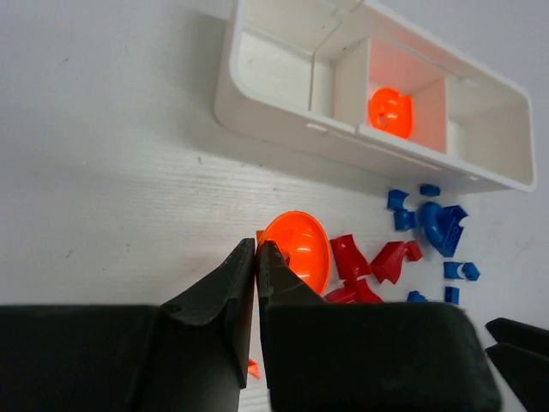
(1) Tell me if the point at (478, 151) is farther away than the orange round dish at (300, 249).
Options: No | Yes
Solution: Yes
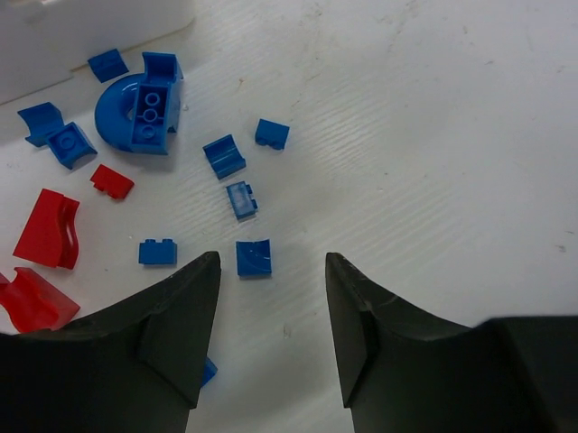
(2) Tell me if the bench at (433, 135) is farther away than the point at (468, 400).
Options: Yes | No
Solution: Yes
